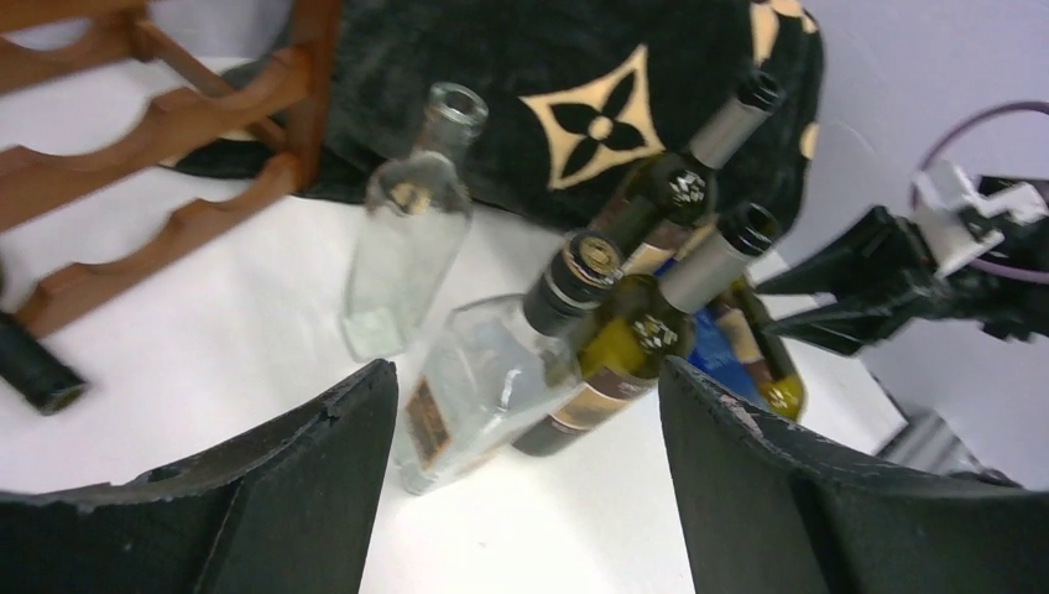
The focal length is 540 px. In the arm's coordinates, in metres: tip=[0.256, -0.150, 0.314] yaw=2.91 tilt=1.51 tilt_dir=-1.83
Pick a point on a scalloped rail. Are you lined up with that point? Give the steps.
Scalloped rail: pixel (82, 285)
Spot straight below the gripper: (367, 556)
Error right in the picture ≈ -0.223 m
Error up in the picture ≈ 0.149 m
Picture right, in the arm's axes = (cos(yaw), sin(yaw)) = (cos(2.91), sin(2.91)) = (-0.973, 0.230)
Picture up, in the arm's axes = (-sin(yaw), cos(yaw)) = (-0.230, -0.973)
Move = error right · picture right + error up · picture up = -0.223 · (-0.973, 0.230) + 0.149 · (-0.230, -0.973) = (0.183, -0.196) m
New position = tip + move = (0.256, -0.150) + (0.183, -0.196) = (0.439, -0.346) m
Length of the move = √(0.183² + (-0.196)²) = 0.268 m
Lined up (within 0.02 m)? 0.268 ≥ 0.02, so no
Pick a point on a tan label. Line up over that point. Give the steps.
Tan label: pixel (431, 438)
Spot straight below the gripper: (367, 556)
Error right in the picture ≈ 0.016 m
Error up in the picture ≈ 0.053 m
Picture right, in the arm's axes = (cos(yaw), sin(yaw)) = (cos(2.91), sin(2.91)) = (-0.973, 0.230)
Picture up, in the arm's axes = (-sin(yaw), cos(yaw)) = (-0.230, -0.973)
Move = error right · picture right + error up · picture up = 0.016 · (-0.973, 0.230) + 0.053 · (-0.230, -0.973) = (-0.028, -0.048) m
New position = tip + move = (0.256, -0.150) + (-0.028, -0.048) = (0.228, -0.198) m
Length of the move = √((-0.028)² + (-0.048)²) = 0.056 m
Lined up to begin with (within 0.02 m)? 0.056 ≥ 0.02, so no
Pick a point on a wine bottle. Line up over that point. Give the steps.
Wine bottle: pixel (646, 324)
Spot straight below the gripper: (367, 556)
Error right in the picture ≈ 0.120 m
Error up in the picture ≈ 0.104 m
Picture right, in the arm's axes = (cos(yaw), sin(yaw)) = (cos(2.91), sin(2.91)) = (-0.973, 0.230)
Picture up, in the arm's axes = (-sin(yaw), cos(yaw)) = (-0.230, -0.973)
Move = error right · picture right + error up · picture up = 0.120 · (-0.973, 0.230) + 0.104 · (-0.230, -0.973) = (-0.141, -0.074) m
New position = tip + move = (0.256, -0.150) + (-0.141, -0.074) = (0.115, -0.224) m
Length of the move = √((-0.141)² + (-0.074)²) = 0.159 m
Lined up to begin with (within 0.02 m)? 0.159 ≥ 0.02, so no
